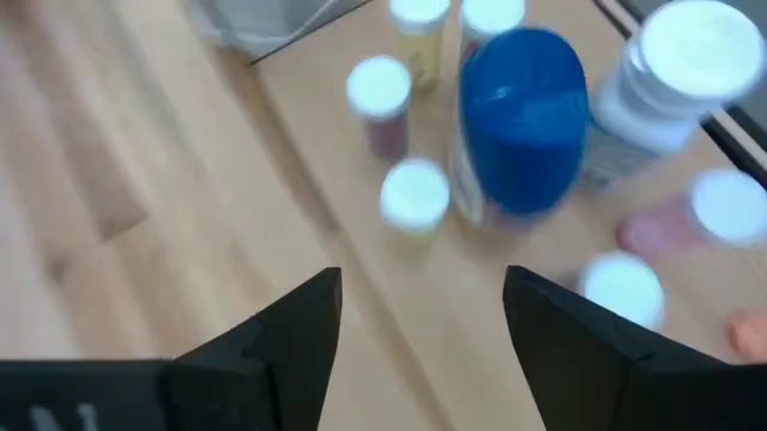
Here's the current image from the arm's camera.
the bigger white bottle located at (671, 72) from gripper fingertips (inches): 4
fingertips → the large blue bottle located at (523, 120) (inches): 2
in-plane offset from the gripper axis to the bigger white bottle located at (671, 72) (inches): right 3; up 2
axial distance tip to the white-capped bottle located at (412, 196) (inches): 2
